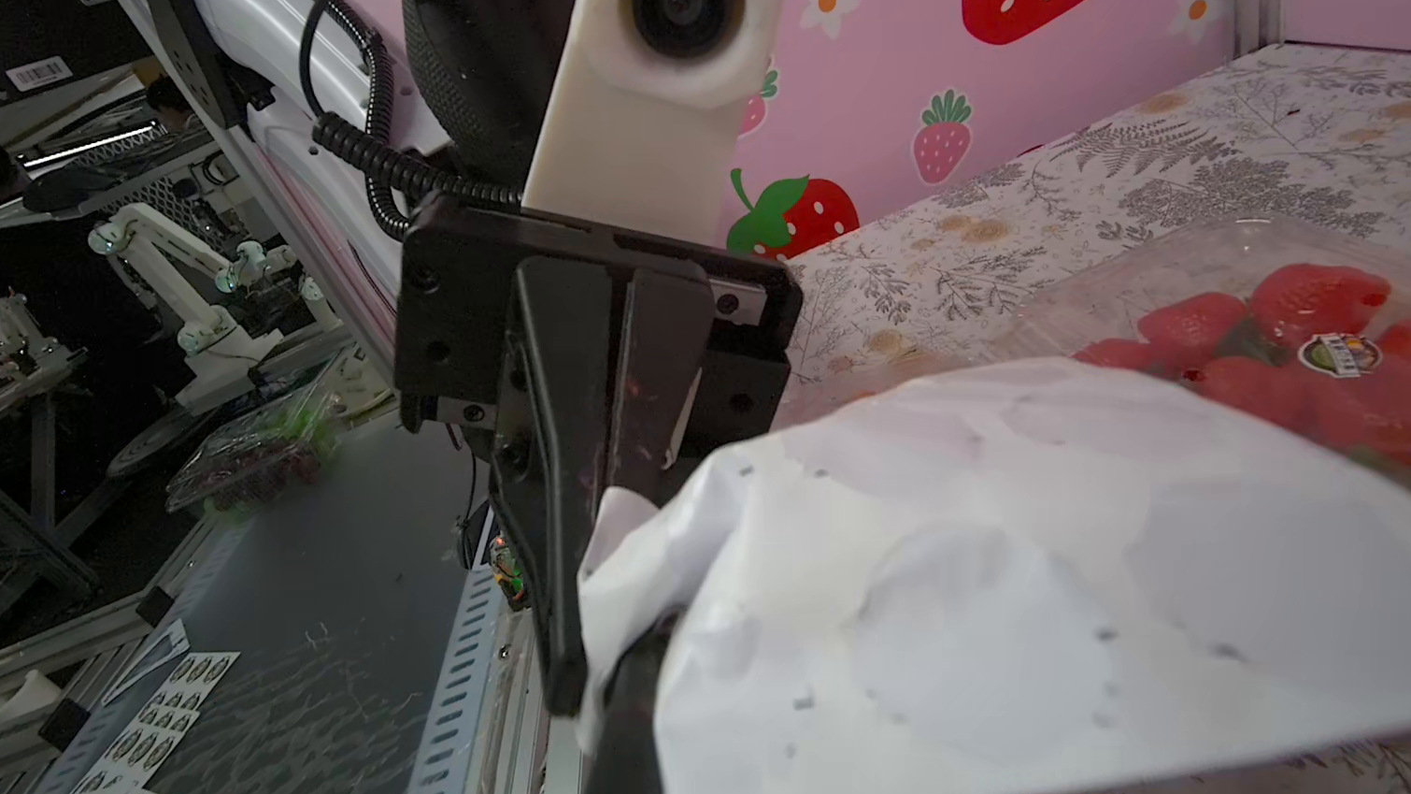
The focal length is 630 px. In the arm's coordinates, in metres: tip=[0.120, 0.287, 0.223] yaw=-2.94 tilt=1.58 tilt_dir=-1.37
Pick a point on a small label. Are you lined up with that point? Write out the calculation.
Small label: pixel (1336, 353)
Where the gripper would land if lowered vertically: (665, 690)
Offset right in the picture: about 0.225 m
Offset up in the picture: about 0.147 m
Picture right, in the arm's axes = (cos(yaw), sin(yaw)) = (cos(-2.94), sin(-2.94)) = (-0.980, -0.200)
Picture up, in the arm's axes = (-sin(yaw), cos(yaw)) = (0.200, -0.980)
Move = offset right * picture right + offset up * picture up = 0.225 * (-0.980, -0.200) + 0.147 * (0.200, -0.980) = (-0.191, -0.189) m
Target = tip + move = (0.120, 0.287) + (-0.191, -0.189) = (-0.071, 0.098) m
Distance to move = sqrt((-0.191)^2 + (-0.189)^2) = 0.269 m
Lined up (within 0.02 m)? 0.269 >= 0.02, so no
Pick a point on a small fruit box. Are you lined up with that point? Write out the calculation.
Small fruit box: pixel (1404, 360)
Where the gripper would land if lowered vertically: (665, 690)
Offset right in the picture: about 0.248 m
Offset up in the picture: about 0.145 m
Picture right, in the arm's axes = (cos(yaw), sin(yaw)) = (cos(-2.94), sin(-2.94)) = (-0.980, -0.200)
Picture up, in the arm's axes = (-sin(yaw), cos(yaw)) = (0.200, -0.980)
Move = offset right * picture right + offset up * picture up = 0.248 * (-0.980, -0.200) + 0.145 * (0.200, -0.980) = (-0.214, -0.192) m
Target = tip + move = (0.120, 0.287) + (-0.214, -0.192) = (-0.094, 0.095) m
Distance to move = sqrt((-0.214)^2 + (-0.192)^2) = 0.288 m
Lined up (within 0.02 m)? 0.288 >= 0.02, so no
